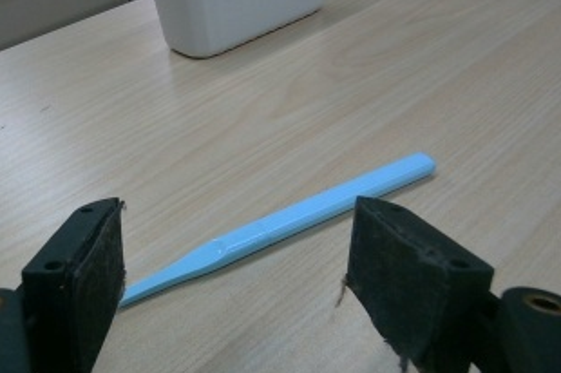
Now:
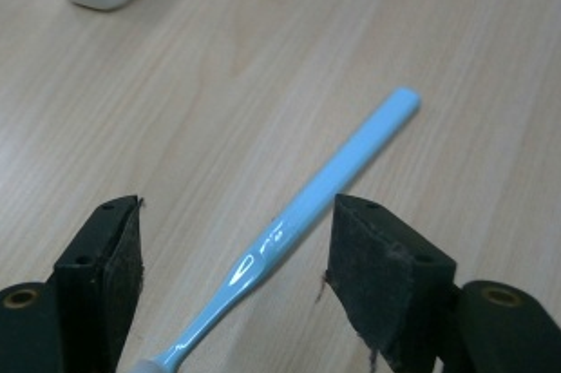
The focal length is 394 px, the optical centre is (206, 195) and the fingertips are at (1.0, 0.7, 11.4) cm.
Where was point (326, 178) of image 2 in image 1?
[322, 200]
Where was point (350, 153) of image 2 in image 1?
[351, 188]
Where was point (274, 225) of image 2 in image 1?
[254, 225]
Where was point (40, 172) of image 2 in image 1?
[61, 155]
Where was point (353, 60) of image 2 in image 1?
[386, 129]
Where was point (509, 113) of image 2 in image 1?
[529, 201]
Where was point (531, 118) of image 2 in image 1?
[552, 211]
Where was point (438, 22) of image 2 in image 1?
[478, 119]
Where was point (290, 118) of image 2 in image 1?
[308, 156]
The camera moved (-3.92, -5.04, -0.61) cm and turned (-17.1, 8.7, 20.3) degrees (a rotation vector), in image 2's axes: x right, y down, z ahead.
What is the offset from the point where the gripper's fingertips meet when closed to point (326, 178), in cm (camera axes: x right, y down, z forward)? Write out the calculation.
In image 1: (322, 200)
Lens distortion: small
Without the rotation = (322, 200) rotated by (17.1, -8.7, -20.3) degrees = (238, 51)
Shift in y = 51 - 178 = -127 px
Pixels from centre = 51 - 195 = -144 px
Depth = (focal length · move down - pixels from centre · move ahead) / shift = (394 · (-5.04) - (-144) · (-0.61)) / (-127) = (-1985.76 - 87.84) / (-127) = -2073.6 / (-127) = 16.3 cm
Right of the camera = (x - centre x) · depth / focal length = (326 - 206) · 16.3 / 394 = 5.0 cm
Down from the camera = (y - centre y) · depth / focal length = (178 - 195) · 16.3 / 394 = -0.7 cm
From the fingertips = (right, down, depth) - fingertips = (5.0, -0.7, 16.3) - (1.0, 0.7, 11.4) = (4.0, -1.4, 4.9) cm
Between the fingers? no
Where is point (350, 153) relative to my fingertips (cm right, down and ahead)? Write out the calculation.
In image 1: (351, 188)
Lens distortion: small
Without the rotation = (351, 188) rotated by (17.1, -8.7, -20.3) degrees = (262, 29)
Shift in y = 29 - 153 = -124 px
Pixels from centre = 29 - 195 = -166 px
Depth = (focal length · move down - pixels from centre · move ahead) / shift = (394 · (-5.04) - (-166) · (-0.61)) / (-124) = (-1985.76 - 101.26) / (-124) = -2087.02 / (-124) = 16.8 cm
Right of the camera = (x - centre x) · depth / focal length = (350 - 206) · 16.8 / 394 = 6.1 cm
Down from the camera = (y - centre y) · depth / focal length = (153 - 195) · 16.8 / 394 = -1.8 cm
From the fingertips = (right, down, depth) - fingertips = (6.1, -1.8, 16.8) - (1.0, 0.7, 11.4) = (5.1, -2.5, 5.4) cm
Between the fingers? no
